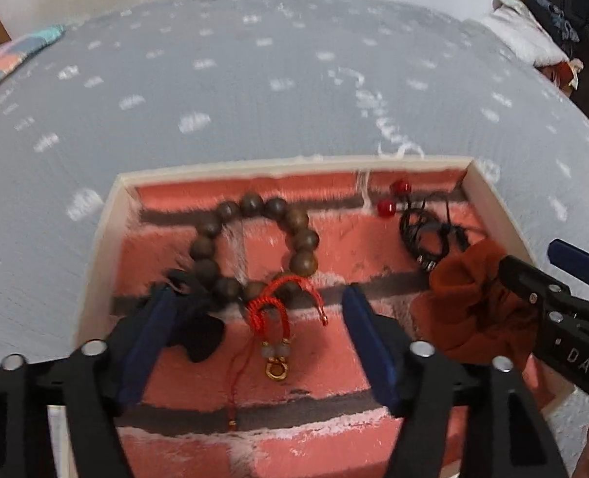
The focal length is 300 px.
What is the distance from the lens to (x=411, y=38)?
603 millimetres

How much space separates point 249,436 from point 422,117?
39.9 cm

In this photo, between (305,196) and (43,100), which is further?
(43,100)

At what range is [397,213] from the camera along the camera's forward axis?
25.3 centimetres

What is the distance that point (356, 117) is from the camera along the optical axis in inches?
13.46

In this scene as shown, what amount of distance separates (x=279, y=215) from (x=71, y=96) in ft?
1.48

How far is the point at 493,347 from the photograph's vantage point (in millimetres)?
149

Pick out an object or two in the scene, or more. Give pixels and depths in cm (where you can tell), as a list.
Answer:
- grey bedspread (208, 98): 35.6 cm
- red cord (274, 317)
- shallow cream-rimmed tray (96, 264): 17.2 cm
- dark brown wooden bead bracelet (257, 244)

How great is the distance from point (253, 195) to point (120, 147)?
0.609 ft

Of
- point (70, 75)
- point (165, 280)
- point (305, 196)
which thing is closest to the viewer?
point (165, 280)

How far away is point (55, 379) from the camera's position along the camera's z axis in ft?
0.19

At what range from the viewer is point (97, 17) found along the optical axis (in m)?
0.78

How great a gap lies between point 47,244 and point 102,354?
0.22 metres

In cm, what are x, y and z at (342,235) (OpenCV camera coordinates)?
(3.8, -0.2, 23.6)

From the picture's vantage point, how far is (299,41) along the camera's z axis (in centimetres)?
51.2

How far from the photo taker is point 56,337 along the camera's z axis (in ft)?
0.53

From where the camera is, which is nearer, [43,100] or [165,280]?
[165,280]

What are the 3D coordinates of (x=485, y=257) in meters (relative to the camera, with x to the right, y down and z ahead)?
(0.131, 0.015, 0.176)
